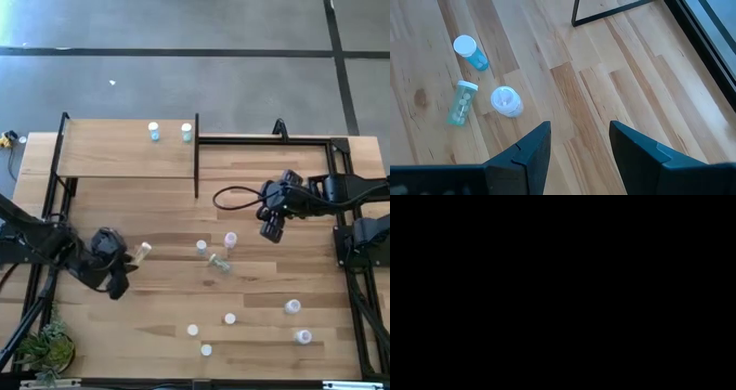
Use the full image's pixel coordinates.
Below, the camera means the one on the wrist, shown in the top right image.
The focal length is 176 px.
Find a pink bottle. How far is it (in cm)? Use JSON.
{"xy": [506, 101], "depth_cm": 21.5}
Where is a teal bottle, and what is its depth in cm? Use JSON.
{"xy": [460, 103], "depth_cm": 25.4}
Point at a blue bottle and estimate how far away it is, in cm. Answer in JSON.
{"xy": [471, 51], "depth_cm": 22.5}
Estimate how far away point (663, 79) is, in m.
0.312
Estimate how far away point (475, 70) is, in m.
0.280
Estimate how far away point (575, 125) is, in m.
0.277
